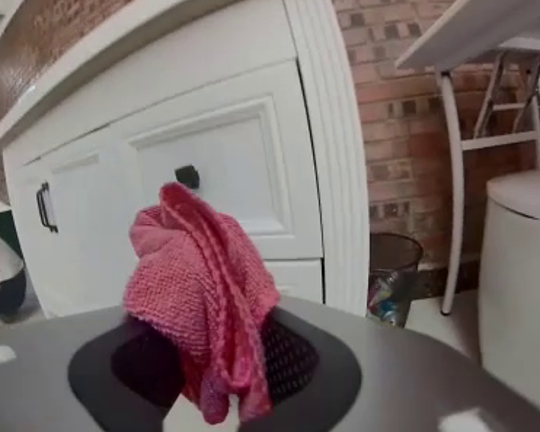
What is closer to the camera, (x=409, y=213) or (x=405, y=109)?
(x=405, y=109)

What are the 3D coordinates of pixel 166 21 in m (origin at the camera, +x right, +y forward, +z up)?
(-0.116, 0.182, 0.234)

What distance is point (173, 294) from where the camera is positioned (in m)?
0.066

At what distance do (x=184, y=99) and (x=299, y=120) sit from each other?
141 millimetres

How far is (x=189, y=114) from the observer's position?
0.765ft

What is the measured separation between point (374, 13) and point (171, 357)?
34.34 inches

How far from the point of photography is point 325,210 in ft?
0.777

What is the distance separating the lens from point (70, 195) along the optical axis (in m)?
0.329

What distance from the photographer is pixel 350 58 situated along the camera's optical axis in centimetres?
56.3

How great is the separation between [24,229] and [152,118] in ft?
2.163

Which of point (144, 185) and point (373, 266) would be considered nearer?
point (144, 185)

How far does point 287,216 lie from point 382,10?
2.447ft

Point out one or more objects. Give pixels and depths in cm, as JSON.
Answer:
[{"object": "cabinet", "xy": [227, 166], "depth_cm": 24.8}, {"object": "bin", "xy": [396, 268], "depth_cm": 62.2}, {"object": "cloth", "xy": [198, 291], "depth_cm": 7.0}]

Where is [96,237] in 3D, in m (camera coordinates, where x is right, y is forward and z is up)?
(-0.323, 0.338, -0.052)

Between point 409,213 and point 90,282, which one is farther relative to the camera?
point 409,213

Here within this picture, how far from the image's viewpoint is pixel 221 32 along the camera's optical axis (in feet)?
0.637

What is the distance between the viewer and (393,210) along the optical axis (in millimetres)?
687

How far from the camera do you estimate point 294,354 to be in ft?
0.233
